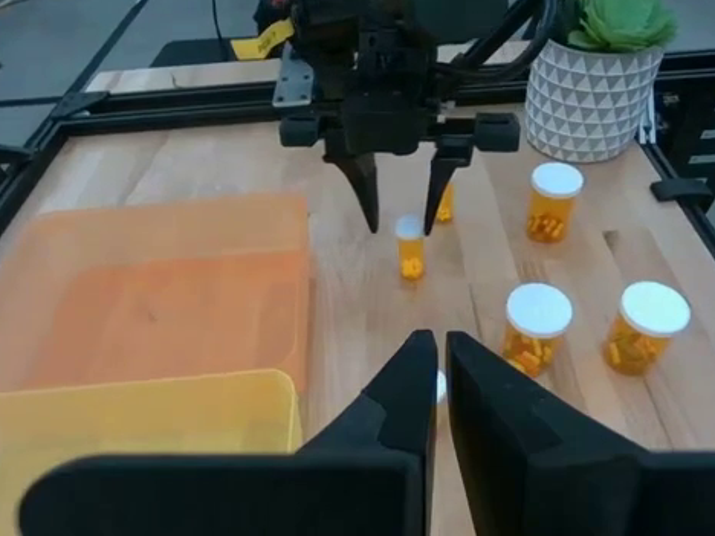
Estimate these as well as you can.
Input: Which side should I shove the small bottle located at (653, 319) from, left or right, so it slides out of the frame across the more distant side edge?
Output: right
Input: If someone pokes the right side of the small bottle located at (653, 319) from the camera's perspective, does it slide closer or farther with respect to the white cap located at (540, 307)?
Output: closer
